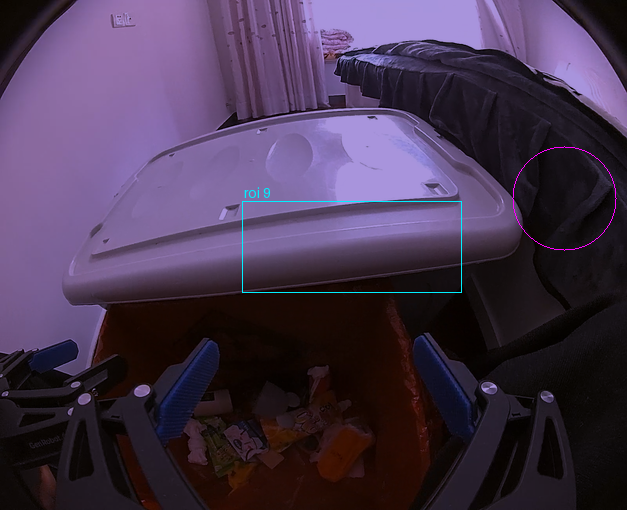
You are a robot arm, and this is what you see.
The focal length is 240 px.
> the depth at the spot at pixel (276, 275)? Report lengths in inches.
About 7.3 inches from the camera.
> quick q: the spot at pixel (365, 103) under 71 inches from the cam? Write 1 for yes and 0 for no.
1
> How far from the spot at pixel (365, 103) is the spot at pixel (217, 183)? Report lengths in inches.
roughly 40.3 inches
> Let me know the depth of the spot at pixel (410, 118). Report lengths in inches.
Its depth is about 15.6 inches.
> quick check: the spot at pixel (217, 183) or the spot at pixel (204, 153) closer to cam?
Closer: the spot at pixel (217, 183)
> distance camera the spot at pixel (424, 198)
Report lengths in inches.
Its depth is about 8.5 inches.
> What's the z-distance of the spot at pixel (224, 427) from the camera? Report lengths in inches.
The depth is 13.8 inches.
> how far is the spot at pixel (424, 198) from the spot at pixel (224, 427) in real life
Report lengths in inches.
My estimate is 18.6 inches.
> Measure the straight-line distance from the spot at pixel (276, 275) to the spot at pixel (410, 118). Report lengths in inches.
I'd say 17.5 inches.
